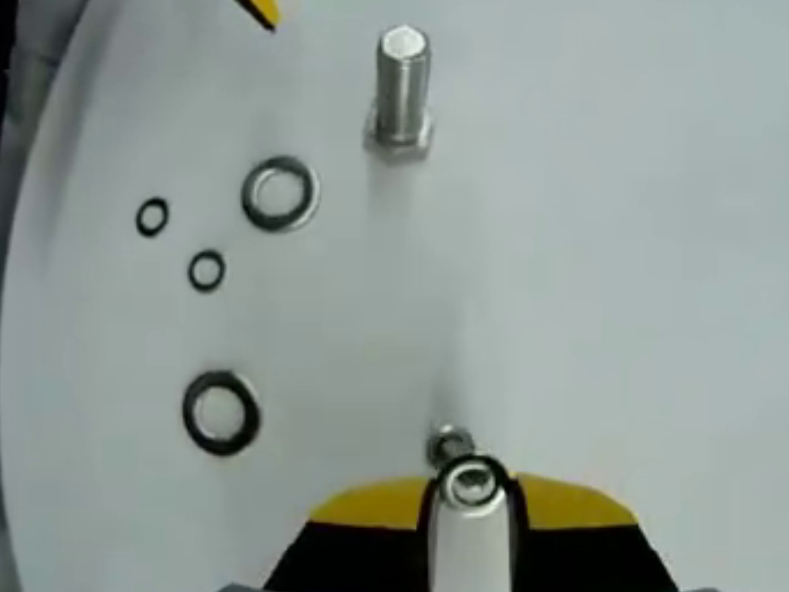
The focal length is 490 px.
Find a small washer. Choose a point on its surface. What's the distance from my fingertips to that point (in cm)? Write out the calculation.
Where the fingertips would meet: at (466, 490), depth ≈ 12.5 cm
Small washer: at (278, 167), depth ≈ 20.6 cm
Ahead = object depth - fingertip depth = 20.6 - 12.5 = 8.1 cm
Right of the fingertips ≈ -8.1 cm
Down from the fingertips ≈ -10.6 cm
Straight-line distance = √(ahead² + right² + down²) = √(8.1² + (-8.1)² + (-10.6)²) = 15.6 cm
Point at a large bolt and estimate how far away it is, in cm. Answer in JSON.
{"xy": [396, 132], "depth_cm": 19.9}
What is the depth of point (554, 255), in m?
0.21
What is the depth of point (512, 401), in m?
0.20
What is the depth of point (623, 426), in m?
0.20
